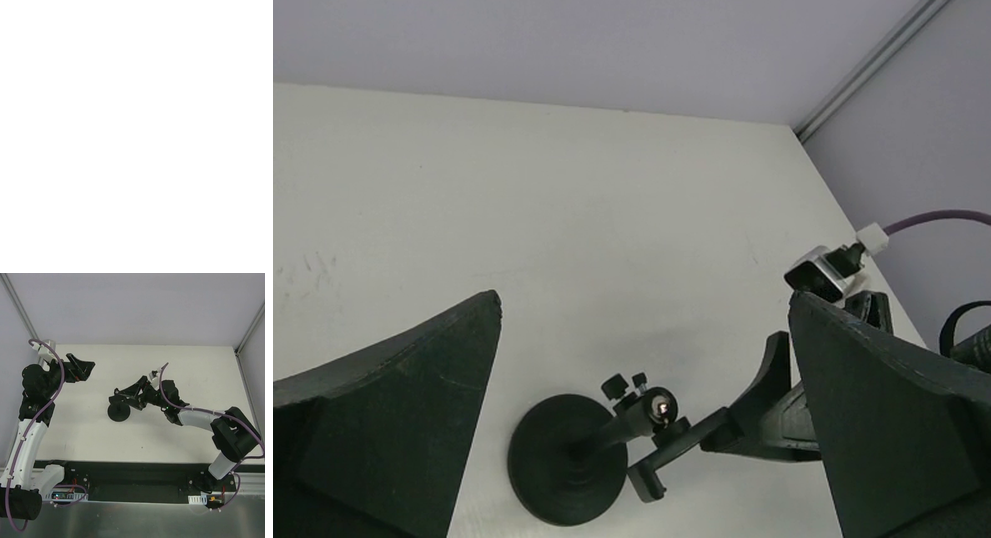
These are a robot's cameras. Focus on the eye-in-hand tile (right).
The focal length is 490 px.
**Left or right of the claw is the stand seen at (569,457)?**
Left, I think.

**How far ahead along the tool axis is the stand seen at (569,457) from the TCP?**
Estimated 1.8 in.

